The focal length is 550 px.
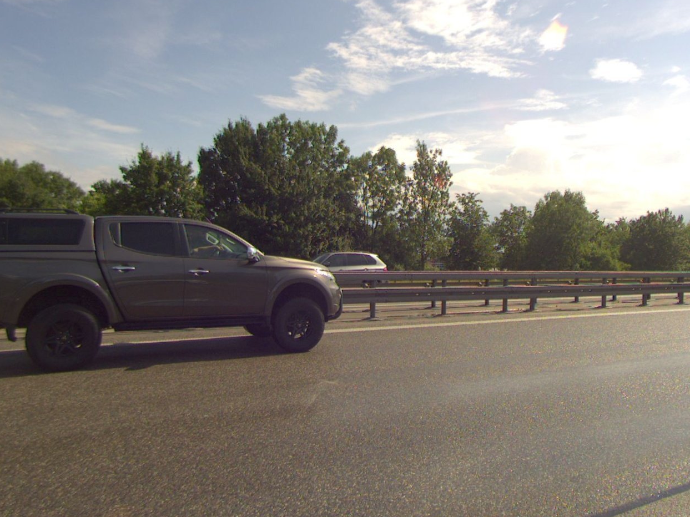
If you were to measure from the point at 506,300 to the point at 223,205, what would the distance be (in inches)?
1061

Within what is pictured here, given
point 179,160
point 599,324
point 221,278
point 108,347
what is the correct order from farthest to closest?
point 179,160 → point 599,324 → point 108,347 → point 221,278

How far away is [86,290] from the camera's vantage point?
266 inches

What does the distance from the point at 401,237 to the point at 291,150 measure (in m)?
10.7

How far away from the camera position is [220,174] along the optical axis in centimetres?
3910

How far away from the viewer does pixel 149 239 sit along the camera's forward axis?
809 centimetres

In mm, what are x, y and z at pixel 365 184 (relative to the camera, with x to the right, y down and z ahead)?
(1862, -6352, 48601)

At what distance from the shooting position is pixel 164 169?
3388 centimetres

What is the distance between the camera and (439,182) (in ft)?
147

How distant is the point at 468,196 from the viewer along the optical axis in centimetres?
5928

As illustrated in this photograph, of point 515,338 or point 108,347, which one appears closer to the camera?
point 108,347

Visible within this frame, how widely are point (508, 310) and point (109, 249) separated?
969cm

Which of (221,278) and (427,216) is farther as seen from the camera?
(427,216)

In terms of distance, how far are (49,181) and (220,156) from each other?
1320 inches

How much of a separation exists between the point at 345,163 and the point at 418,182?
7251 mm

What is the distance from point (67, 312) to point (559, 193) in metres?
50.9

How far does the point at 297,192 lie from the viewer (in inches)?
1444

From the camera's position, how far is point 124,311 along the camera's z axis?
7039 millimetres

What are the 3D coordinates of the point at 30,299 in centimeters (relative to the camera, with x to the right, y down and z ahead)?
(-375, 47, 677)

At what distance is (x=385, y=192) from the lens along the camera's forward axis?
157 ft

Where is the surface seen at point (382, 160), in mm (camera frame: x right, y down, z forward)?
(3065, -7546, 43488)

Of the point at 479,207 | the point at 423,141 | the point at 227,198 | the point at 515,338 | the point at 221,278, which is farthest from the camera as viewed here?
the point at 479,207

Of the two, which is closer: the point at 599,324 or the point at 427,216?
the point at 599,324
